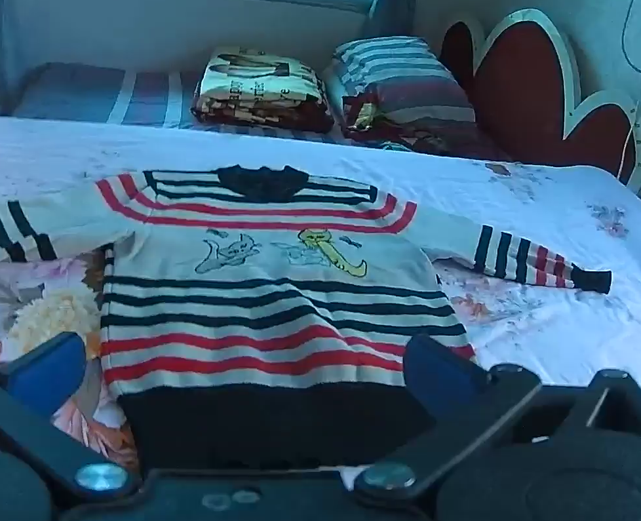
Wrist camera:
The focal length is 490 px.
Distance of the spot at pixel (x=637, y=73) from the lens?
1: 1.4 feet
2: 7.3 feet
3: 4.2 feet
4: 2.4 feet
3
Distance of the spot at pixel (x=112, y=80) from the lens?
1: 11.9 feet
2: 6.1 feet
2
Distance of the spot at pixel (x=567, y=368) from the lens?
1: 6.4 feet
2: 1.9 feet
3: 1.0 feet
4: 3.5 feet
2
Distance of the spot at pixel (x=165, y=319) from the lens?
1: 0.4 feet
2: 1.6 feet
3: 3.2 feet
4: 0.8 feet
2
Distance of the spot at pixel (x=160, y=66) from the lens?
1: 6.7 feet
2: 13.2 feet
1
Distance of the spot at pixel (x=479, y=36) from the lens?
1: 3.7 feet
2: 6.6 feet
2
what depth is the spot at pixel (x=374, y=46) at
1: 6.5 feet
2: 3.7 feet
1
